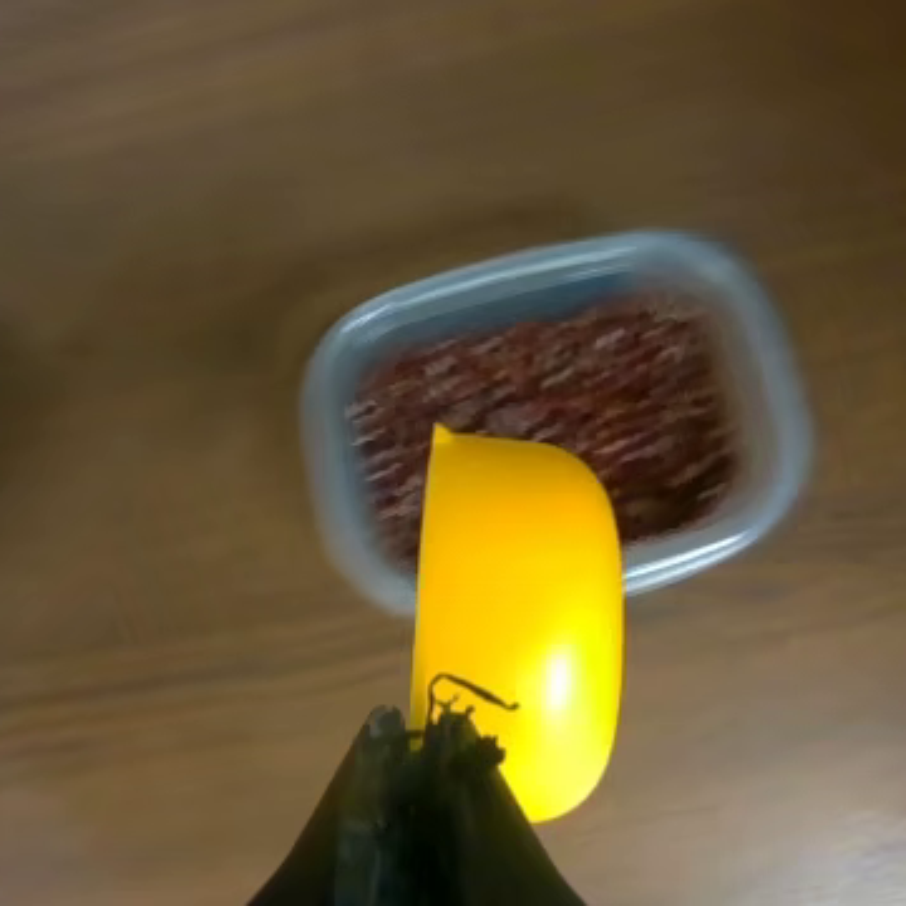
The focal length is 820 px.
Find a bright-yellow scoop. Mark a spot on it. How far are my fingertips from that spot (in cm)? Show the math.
Where the fingertips would meet: at (426, 752), depth ≈ 9.5 cm
Bright-yellow scoop: at (522, 602), depth ≈ 10.9 cm
Forward = object depth - fingertip depth = 10.9 - 9.5 = 1.4 cm
Right of the fingertips ≈ 1.3 cm
Down from the fingertips ≈ -1.5 cm
Total distance = sqrt(forward^2 + right^2 + down^2) = sqrt(1.4^2 + 1.3^2 + (-1.5)^2) = 2.4 cm
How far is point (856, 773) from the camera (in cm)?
31.2
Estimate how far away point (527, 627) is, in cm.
10.8
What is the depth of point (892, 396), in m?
0.340
